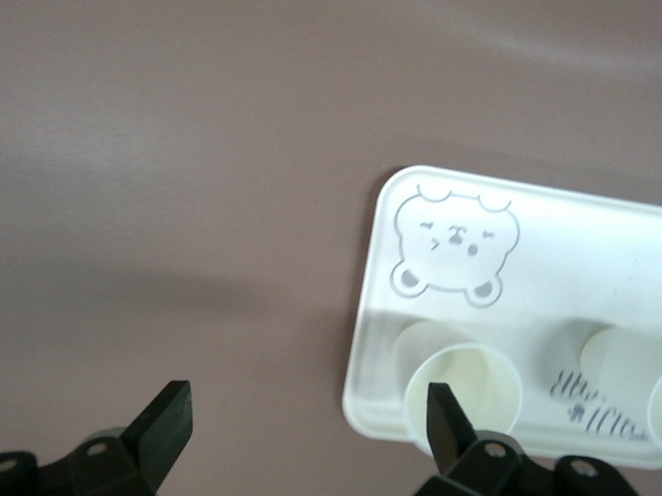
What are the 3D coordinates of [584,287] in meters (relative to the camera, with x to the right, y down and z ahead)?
(0.211, 0.030, 0.334)

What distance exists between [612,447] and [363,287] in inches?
10.82

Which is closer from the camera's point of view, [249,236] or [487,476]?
[487,476]

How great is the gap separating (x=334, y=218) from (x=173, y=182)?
0.127 metres

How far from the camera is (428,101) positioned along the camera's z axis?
12.17 inches

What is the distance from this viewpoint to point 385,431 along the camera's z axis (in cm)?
33.1

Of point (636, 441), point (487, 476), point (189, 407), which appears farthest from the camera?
point (636, 441)

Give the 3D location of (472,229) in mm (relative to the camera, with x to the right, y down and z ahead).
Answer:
(111, -18, 321)

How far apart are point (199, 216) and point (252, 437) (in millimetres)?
189

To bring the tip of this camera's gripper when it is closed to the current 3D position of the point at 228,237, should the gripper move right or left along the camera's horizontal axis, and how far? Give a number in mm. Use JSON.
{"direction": "left", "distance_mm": 73}

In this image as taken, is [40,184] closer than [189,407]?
No

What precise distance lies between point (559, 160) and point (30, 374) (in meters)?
0.457

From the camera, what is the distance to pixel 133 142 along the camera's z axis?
0.300m

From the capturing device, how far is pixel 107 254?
0.309 metres

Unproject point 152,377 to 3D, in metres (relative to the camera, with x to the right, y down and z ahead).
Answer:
(-0.147, 0.102, 0.323)

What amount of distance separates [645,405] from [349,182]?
25.9cm

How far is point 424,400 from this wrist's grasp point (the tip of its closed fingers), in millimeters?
121

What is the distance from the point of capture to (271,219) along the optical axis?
31.3 cm

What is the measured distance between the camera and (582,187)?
0.325 metres

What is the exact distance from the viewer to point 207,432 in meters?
0.332

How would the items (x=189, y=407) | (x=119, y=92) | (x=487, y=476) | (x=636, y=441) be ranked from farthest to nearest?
(x=636, y=441) > (x=119, y=92) > (x=189, y=407) > (x=487, y=476)

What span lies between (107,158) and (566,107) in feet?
1.178

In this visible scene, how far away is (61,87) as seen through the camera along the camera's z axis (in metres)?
0.292

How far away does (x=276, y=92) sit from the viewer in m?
0.301

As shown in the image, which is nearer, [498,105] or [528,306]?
[498,105]

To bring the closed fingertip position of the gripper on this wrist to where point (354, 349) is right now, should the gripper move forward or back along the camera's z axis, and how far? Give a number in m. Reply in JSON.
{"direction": "forward", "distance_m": 0.155}

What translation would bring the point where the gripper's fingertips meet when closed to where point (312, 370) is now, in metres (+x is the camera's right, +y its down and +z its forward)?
(-0.007, 0.035, 0.166)
